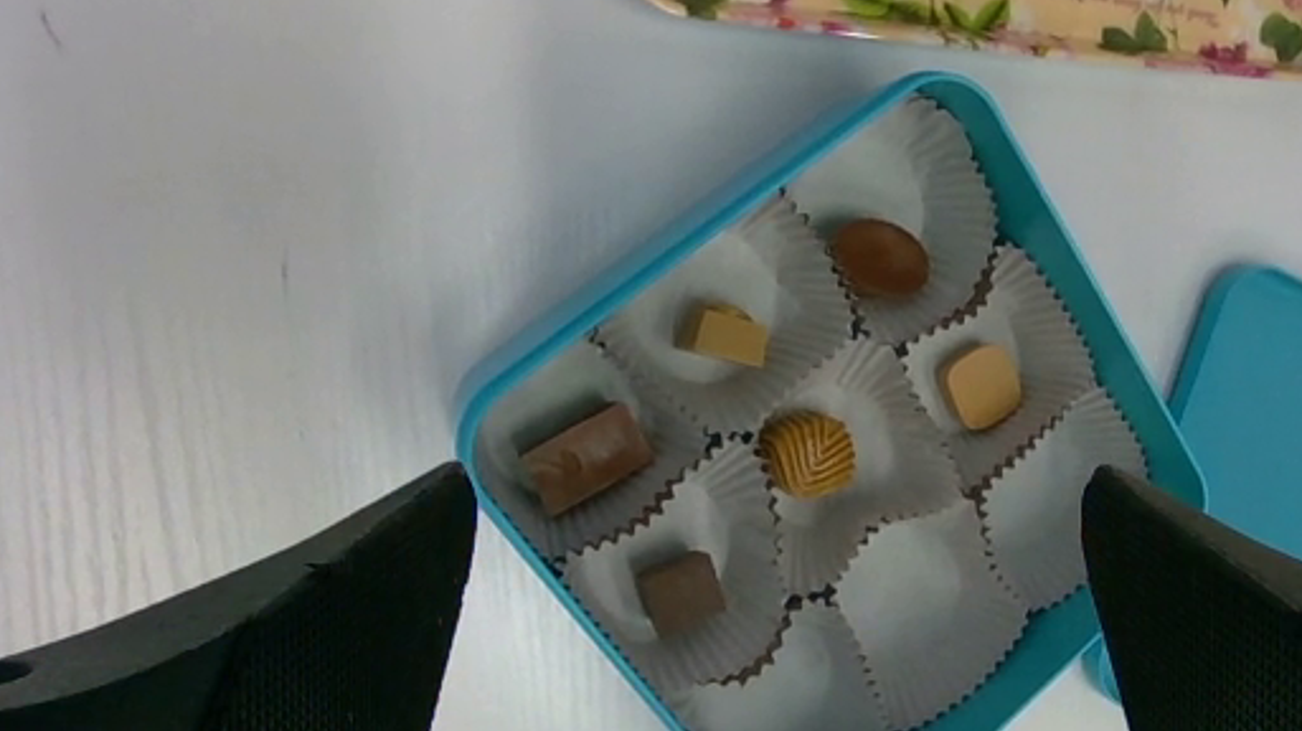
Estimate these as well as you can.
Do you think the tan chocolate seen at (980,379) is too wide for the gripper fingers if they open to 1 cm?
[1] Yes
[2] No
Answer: 1
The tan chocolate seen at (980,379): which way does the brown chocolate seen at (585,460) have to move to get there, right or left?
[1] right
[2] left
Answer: 1
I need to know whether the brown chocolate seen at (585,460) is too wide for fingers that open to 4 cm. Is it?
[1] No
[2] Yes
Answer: 1
